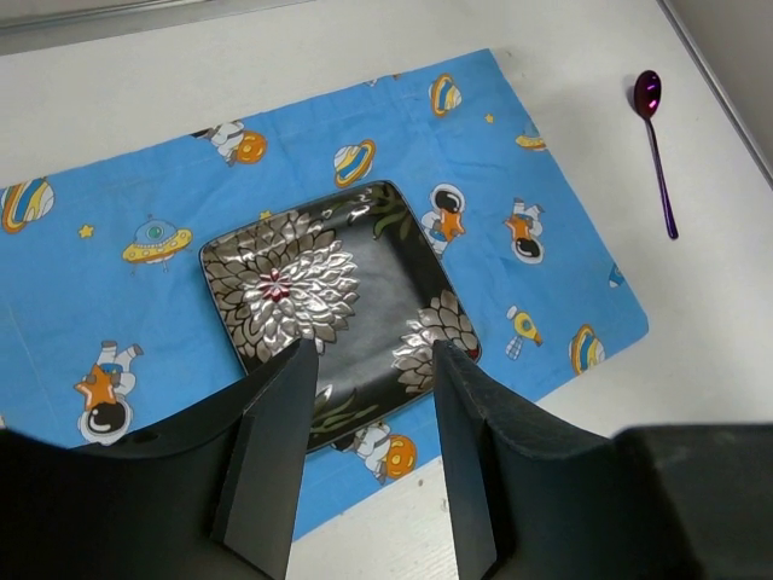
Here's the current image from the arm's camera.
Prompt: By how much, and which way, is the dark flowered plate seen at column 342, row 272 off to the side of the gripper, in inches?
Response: left 1.4in

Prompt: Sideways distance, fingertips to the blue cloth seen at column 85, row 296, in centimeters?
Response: left 23.9cm

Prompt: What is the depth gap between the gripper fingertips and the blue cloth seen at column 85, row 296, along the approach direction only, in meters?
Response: 0.157m

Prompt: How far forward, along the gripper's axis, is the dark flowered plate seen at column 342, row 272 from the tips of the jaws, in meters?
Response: 0.203m

